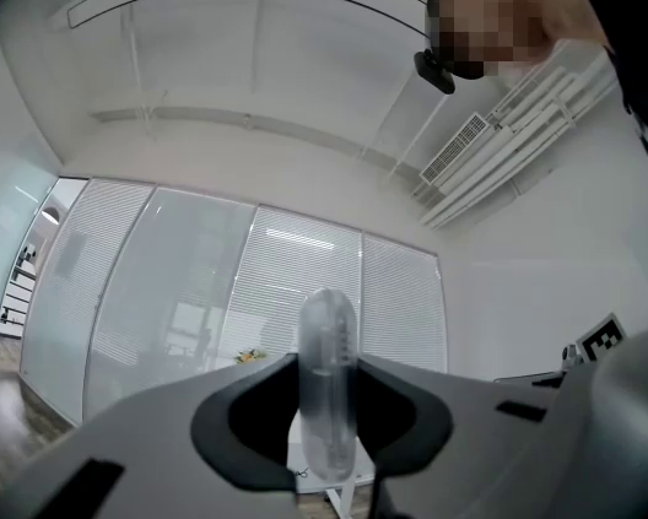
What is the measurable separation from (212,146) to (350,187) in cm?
151.2

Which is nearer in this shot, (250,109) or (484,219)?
(250,109)

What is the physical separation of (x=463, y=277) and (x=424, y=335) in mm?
1036

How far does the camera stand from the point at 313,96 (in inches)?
54.61

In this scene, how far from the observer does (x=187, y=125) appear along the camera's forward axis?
158.4 centimetres

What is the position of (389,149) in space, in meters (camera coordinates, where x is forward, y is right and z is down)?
(1.805, 0.718, -1.207)

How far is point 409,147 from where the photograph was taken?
5.079ft

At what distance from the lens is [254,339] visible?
1123mm

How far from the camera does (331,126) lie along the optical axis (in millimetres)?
1657

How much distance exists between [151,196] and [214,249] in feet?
2.730

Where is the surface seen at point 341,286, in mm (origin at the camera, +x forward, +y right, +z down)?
(1465, 143, 216)

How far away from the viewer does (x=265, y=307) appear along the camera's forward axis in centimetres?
122.6

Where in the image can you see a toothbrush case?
(327,357)

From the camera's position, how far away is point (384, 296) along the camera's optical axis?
1.542 metres

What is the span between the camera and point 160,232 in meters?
1.143

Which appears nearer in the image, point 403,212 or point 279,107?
point 279,107

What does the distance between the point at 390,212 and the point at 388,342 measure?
1335 mm

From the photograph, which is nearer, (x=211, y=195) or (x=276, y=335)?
(x=276, y=335)
